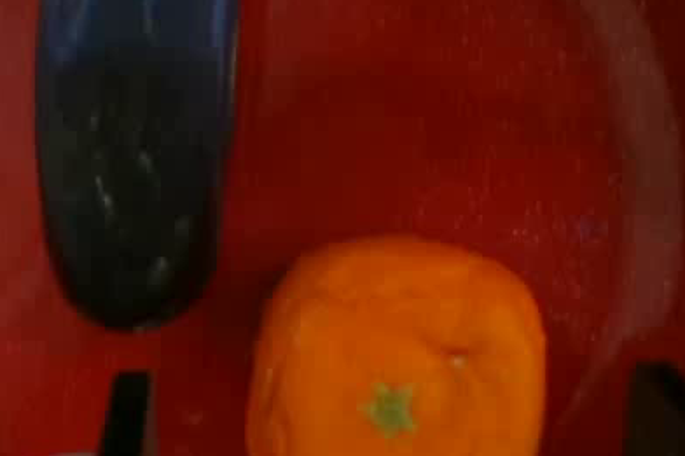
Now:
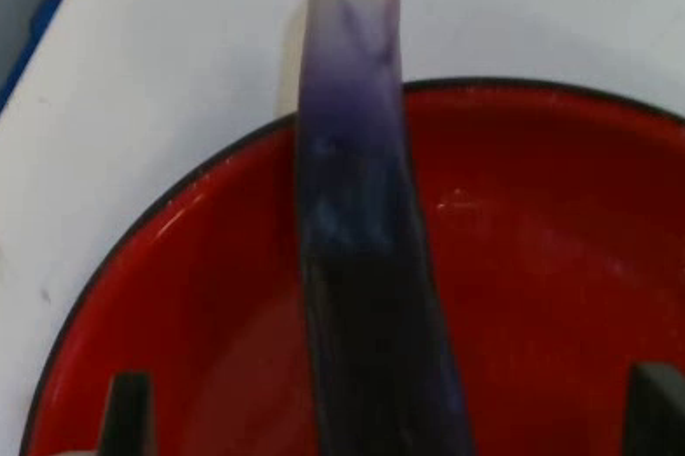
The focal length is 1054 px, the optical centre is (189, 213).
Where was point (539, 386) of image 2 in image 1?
[348, 55]
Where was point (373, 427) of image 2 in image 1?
[104, 4]
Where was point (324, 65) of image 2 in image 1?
out of view
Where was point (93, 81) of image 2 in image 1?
out of view
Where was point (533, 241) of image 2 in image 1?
out of view
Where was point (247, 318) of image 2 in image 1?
out of view
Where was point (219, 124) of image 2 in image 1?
out of view
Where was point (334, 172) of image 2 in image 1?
out of view
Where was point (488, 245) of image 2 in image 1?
out of view
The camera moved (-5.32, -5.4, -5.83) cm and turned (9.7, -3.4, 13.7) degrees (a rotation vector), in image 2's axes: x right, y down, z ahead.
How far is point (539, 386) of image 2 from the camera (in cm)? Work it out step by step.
In image 1: (348, 55)
Lens distortion: small
With the camera's turn undone = (348, 55) rotated by (-9.7, 3.4, -13.7) degrees = (389, 192)
Parallax in y = 192 − 386 = -194 px
Pixels from centre = 192 − 213 = -21 px
Depth = (focal length × move down − pixels from centre × move ahead) / parallax = (1054 × (-5.4) − (-21) × (-5.83)) / (-194) = (-5691.6 − 122.43) / (-194) = -5814.03 / (-194) = 30.0 cm
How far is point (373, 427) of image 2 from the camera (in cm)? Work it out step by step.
In image 1: (104, 4)
Lens distortion: small
With the camera's turn undone = (104, 4) rotated by (-9.7, 3.4, -13.7) degrees = (142, 202)
Parallax in x = 142 − 373 = -231 px
Pixels from centre = 142 − 189 = -47 px
Depth = (focal length × move right − pixels from centre × move ahead) / parallax = (1054 × (-5.32) − (-47) × (-5.83)) / (-231) = (-5607.28 − 274.01) / (-231) = -5881.29 / (-231) = 25.5 cm
